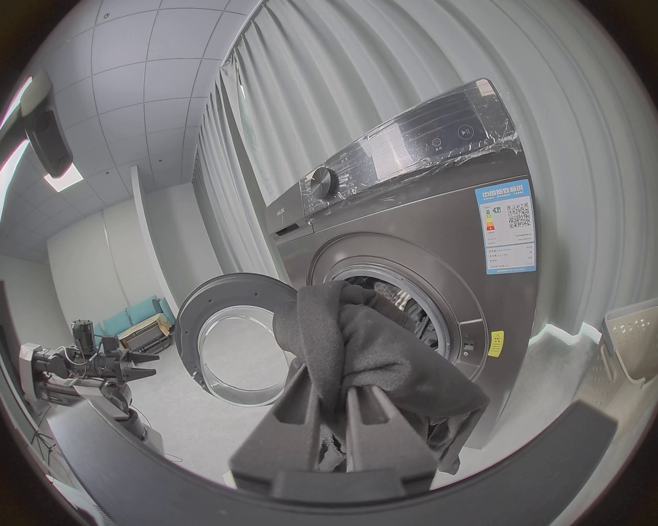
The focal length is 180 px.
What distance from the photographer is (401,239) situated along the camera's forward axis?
10.42 inches

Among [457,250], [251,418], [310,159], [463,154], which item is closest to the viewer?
[463,154]

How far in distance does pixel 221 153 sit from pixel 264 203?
2.818 ft

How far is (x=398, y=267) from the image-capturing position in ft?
0.96

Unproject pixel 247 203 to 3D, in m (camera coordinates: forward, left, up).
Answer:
(1.419, 0.708, 0.512)

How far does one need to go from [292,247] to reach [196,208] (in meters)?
4.23

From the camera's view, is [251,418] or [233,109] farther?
[233,109]

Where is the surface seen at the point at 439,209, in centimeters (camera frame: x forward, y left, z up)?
(20.3, -14.1, 6.9)

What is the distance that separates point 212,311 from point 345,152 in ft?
1.59

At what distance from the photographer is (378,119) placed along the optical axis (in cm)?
69.9

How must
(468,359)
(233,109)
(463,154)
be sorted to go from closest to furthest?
(463,154), (468,359), (233,109)

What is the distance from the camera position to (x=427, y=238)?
23.1 cm

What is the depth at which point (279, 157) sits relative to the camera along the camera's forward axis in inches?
44.92

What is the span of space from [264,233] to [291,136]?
77.7 centimetres

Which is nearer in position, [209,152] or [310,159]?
[310,159]

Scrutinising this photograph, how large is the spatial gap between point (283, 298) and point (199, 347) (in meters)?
0.29

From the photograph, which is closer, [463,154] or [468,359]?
[463,154]

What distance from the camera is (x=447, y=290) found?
9.54 inches

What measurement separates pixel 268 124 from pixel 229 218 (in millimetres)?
1221

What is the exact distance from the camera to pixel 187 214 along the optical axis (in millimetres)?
3228

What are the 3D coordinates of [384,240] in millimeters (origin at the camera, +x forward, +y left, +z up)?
(289, -91, 36)

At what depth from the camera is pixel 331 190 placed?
0.30 m

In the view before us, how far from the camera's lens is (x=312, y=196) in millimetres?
349
